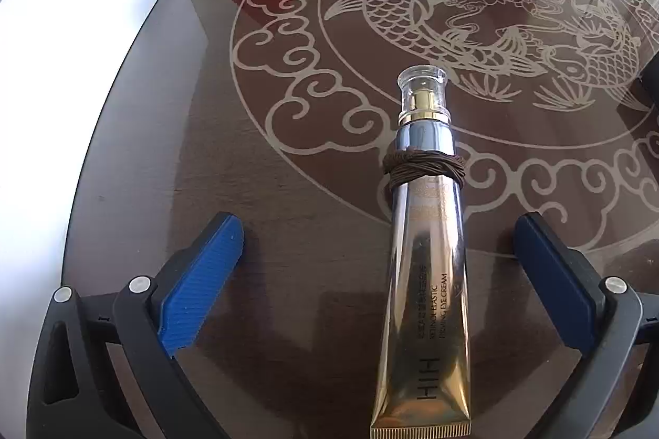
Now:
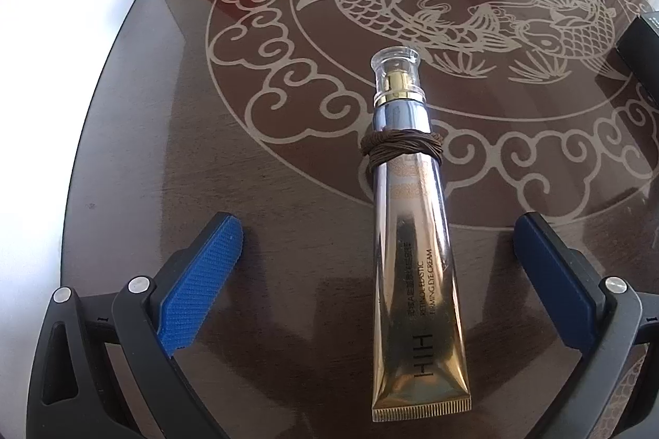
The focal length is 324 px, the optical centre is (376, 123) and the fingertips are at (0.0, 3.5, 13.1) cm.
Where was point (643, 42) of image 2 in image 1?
out of view
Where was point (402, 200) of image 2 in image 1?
[421, 222]
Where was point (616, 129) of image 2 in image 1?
[635, 161]
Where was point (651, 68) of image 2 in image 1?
out of view
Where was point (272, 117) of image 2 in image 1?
[293, 126]
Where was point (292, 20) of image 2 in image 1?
[319, 29]
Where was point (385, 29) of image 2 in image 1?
[413, 45]
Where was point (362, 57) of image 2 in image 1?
[387, 72]
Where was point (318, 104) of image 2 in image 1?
[340, 117]
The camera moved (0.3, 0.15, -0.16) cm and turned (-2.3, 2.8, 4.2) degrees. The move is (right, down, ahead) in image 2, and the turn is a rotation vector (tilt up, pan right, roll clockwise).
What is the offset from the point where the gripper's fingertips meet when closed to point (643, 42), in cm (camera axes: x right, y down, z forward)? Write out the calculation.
Same point in image 1: out of view, so can't triangulate
Estimated depth ≈ 14.3 cm
Right of the camera ≈ 16.4 cm
Down from the camera ≈ -5.0 cm
From the fingertips = (right, down, depth) - fingertips = (16.4, -5.0, 14.3) - (0.0, 3.5, 13.1) = (16.4, -8.5, 1.2) cm
Between the fingers? no
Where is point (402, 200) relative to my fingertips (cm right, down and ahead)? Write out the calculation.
Same point in image 1: (421, 222)
Lens distortion: small
With the camera's turn undone = (421, 222) rotated by (2.3, -2.8, -4.2) degrees = (411, 204)
Parallax in x = 411 - 402 = 9 px, too small to triangulate
Estimated depth ≈ 9.9 cm
Right of the camera = (x - centre x) * depth / focal length = (402 - 376) * 9.9 / 324 = 0.8 cm
Down from the camera = (y - centre y) * depth / focal length = (200 - 123) * 9.9 / 324 = 2.4 cm
From the fingertips = (right, down, depth) - fingertips = (0.8, 2.4, 9.9) - (0.0, 3.5, 13.1) = (0.8, -1.1, -3.2) cm
Between the fingers? no
